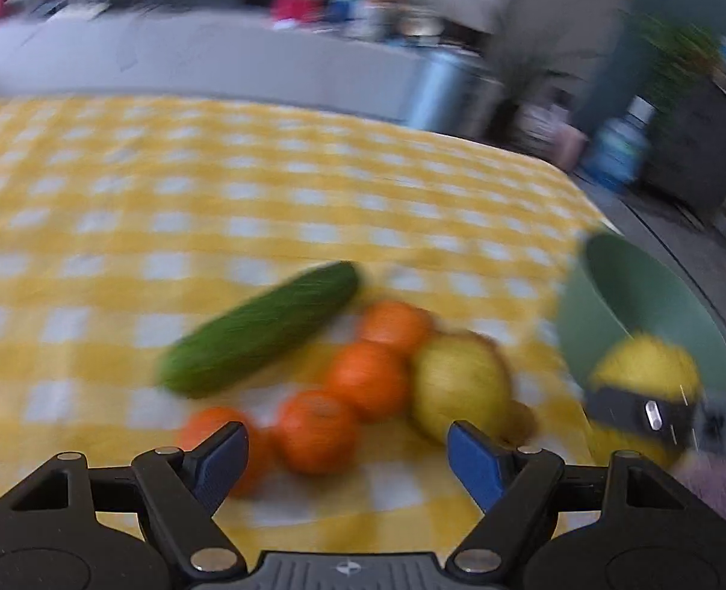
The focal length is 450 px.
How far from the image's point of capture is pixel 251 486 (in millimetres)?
193

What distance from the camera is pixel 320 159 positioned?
481mm

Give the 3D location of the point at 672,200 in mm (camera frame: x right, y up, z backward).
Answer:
(2256, 725, -2669)

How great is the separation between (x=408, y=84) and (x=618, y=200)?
1.388m

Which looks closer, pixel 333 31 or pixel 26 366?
pixel 26 366

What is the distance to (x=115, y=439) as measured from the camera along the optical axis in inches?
7.80

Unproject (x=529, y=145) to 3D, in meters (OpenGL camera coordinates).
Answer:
(0.847, 0.766, -2.103)

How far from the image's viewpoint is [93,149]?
383 millimetres

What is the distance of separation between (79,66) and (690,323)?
1.854 metres

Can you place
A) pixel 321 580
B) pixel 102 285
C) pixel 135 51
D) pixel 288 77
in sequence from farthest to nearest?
pixel 288 77, pixel 135 51, pixel 102 285, pixel 321 580

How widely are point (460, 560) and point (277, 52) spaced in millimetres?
1766

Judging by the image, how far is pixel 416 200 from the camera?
0.477 meters

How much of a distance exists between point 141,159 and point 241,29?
1336 mm

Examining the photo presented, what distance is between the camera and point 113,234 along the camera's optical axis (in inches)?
11.98

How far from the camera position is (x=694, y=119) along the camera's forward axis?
6.862ft

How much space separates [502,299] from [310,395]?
231 millimetres

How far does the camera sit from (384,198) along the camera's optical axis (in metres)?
0.456

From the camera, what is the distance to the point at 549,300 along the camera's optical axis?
1.363ft

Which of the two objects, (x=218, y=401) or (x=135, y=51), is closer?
(x=218, y=401)

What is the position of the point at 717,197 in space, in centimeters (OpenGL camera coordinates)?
(278.5, 81.2, -266.2)

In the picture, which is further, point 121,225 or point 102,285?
point 121,225

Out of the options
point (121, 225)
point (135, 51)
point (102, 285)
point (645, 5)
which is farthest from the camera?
point (645, 5)

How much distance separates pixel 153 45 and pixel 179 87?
8.14 inches
